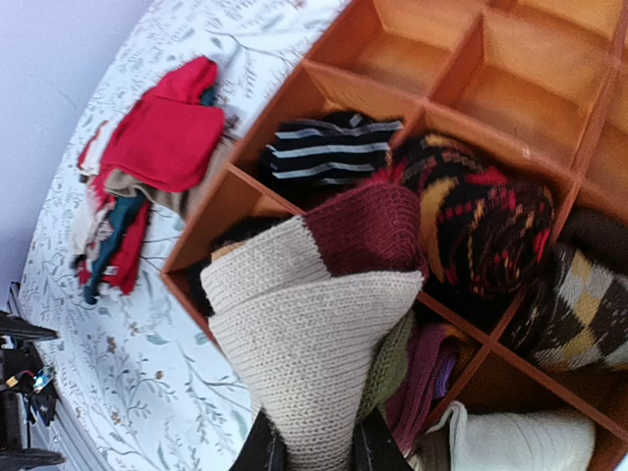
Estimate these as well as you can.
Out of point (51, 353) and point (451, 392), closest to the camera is point (451, 392).
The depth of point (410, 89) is 208 mm.
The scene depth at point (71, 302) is 337 mm.
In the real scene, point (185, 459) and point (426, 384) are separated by 219 mm, point to point.
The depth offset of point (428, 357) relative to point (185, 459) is -95 mm.
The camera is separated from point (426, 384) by 119 mm.
